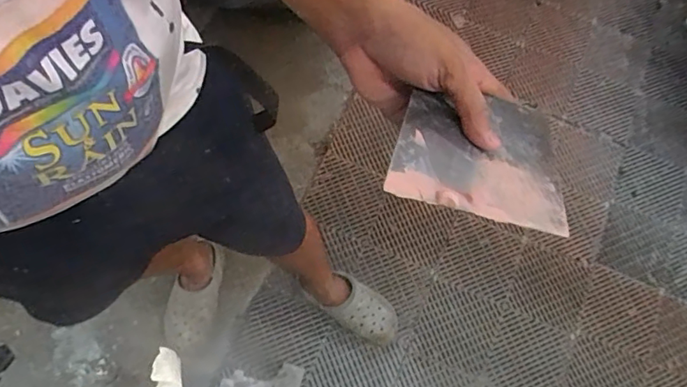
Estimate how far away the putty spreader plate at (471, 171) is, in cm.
36.4
